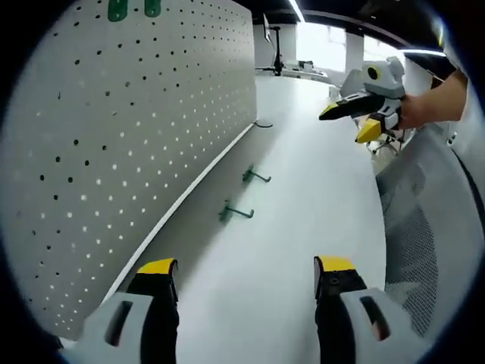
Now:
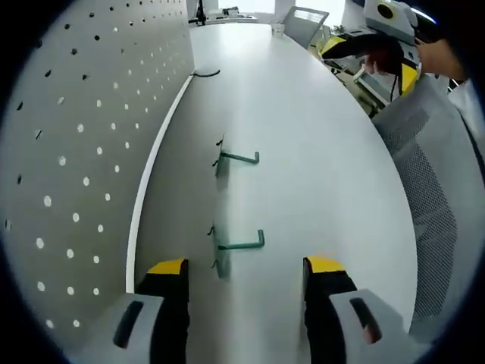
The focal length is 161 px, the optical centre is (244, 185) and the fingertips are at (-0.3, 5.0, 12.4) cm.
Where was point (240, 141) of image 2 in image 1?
[264, 168]
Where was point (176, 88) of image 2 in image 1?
[234, 131]
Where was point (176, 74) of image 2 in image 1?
[235, 116]
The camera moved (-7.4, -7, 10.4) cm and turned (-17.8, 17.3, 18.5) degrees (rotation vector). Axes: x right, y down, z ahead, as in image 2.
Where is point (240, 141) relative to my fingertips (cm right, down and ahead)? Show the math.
Same point in image 1: (264, 168)
Lens distortion: small
Without the rotation = (264, 168) rotated by (17.8, -17.3, -18.5) degrees = (199, 116)
Shift in x = 199 - 240 = -41 px
Pixels from centre = 199 - 244 = -45 px
Depth = (focal length · move right - pixels from centre · move ahead) / shift = (161 · (-7.4) - (-45) · 10.4) / (-41) = (-1191.4 - (-468)) / (-41) = -723.4 / (-41) = 17.6 cm
Right of the camera = (x - centre x) · depth / focal length = (240 - 244) · 17.6 / 161 = -0.4 cm
Down from the camera = (y - centre y) · depth / focal length = (141 - 185) · 17.6 / 161 = -4.8 cm
Offset = (right, down, depth) - fingertips = (-0.4, -4.8, 17.6) - (-0.3, 5.0, 12.4) = (-0.1, -9.8, 5.2) cm
Is that point where the fingertips would close? no
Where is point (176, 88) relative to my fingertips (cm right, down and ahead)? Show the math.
Same point in image 1: (234, 131)
Lens distortion: too large to triangulate
Depth by eye ≈ 20.6 cm
Right of the camera ≈ -10.9 cm
Down from the camera ≈ -15.5 cm
Offset = (right, down, depth) - fingertips = (-10.9, -15.5, 20.6) - (-0.3, 5.0, 12.4) = (-10.6, -20.5, 8.2) cm
Is that point where the fingertips would close? no
